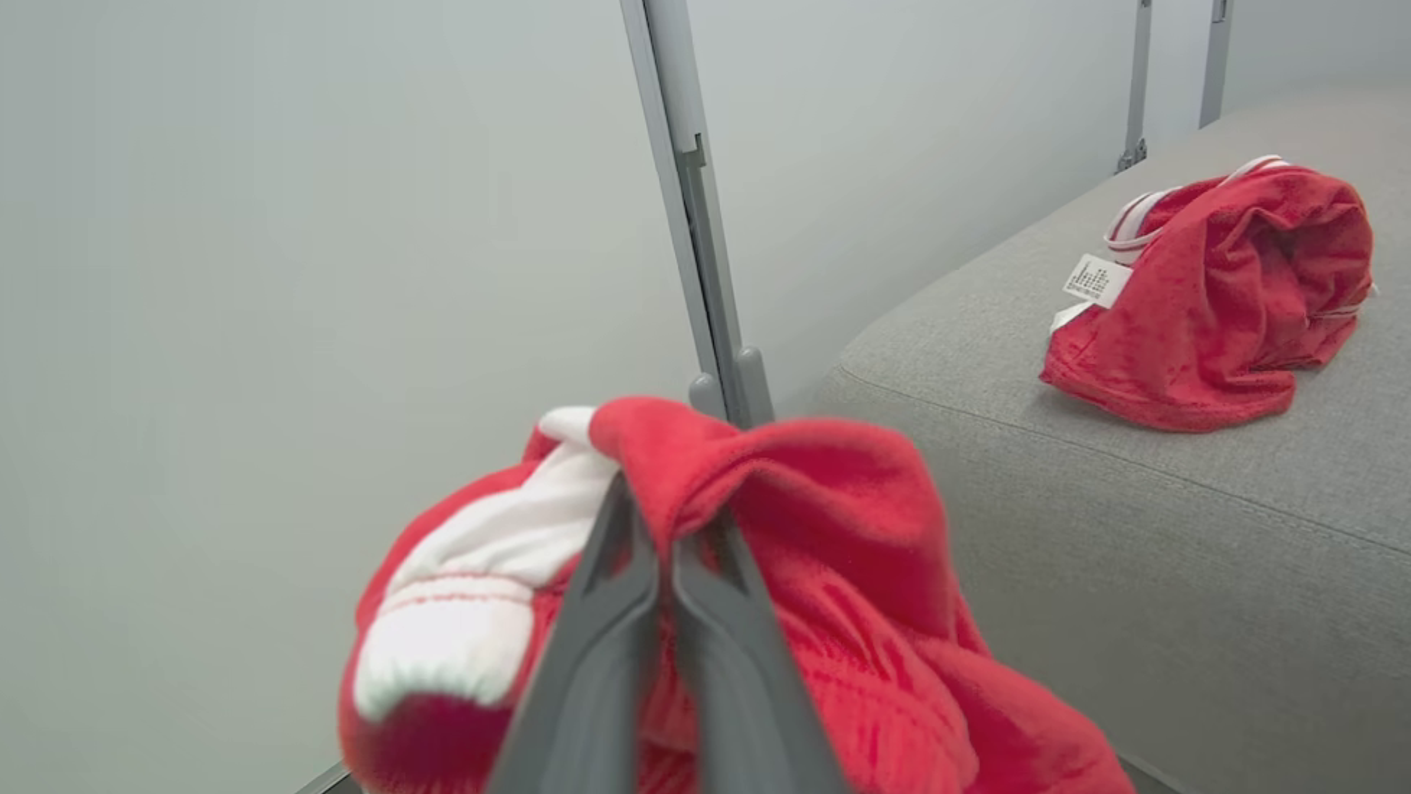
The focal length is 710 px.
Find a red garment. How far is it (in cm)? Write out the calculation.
Position in the image: (1231, 313)
Endpoints: (1157, 428), (1283, 162)
Span in the image = √((1283 - 1157)² + (428 - 162)²) = 294 px
Real span ≈ 15.3 cm
Depth = focal length · real span / span in the image = 710 · 15.3 / 294 = 36.9 cm
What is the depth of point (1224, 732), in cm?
39.8
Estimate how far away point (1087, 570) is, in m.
0.432
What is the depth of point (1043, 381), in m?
0.473
